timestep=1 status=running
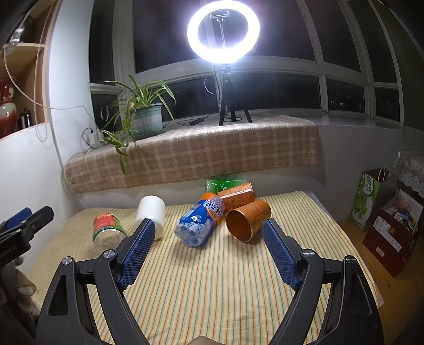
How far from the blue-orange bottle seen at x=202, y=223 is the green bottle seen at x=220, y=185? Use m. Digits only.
0.161
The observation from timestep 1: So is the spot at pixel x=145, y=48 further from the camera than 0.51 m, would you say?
yes
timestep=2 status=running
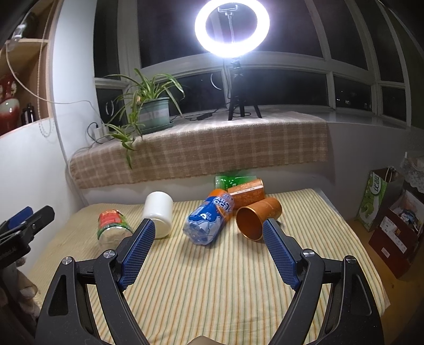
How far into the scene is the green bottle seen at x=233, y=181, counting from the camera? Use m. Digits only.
0.434
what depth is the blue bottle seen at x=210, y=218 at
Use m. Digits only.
0.302
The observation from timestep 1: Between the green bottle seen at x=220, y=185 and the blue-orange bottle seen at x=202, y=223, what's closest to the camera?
blue-orange bottle
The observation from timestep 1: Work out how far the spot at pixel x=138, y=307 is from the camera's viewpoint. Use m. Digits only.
0.186
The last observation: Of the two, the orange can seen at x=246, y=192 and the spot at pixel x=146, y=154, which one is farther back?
spot at pixel x=146, y=154
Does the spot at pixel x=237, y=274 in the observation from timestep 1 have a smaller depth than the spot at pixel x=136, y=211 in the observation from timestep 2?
yes
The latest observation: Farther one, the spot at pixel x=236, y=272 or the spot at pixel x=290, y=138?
spot at pixel x=290, y=138
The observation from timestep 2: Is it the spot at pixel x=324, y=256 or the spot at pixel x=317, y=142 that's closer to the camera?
spot at pixel x=324, y=256
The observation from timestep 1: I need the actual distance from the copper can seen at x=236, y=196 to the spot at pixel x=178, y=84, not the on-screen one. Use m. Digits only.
1.034
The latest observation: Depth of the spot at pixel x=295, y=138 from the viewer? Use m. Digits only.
0.402
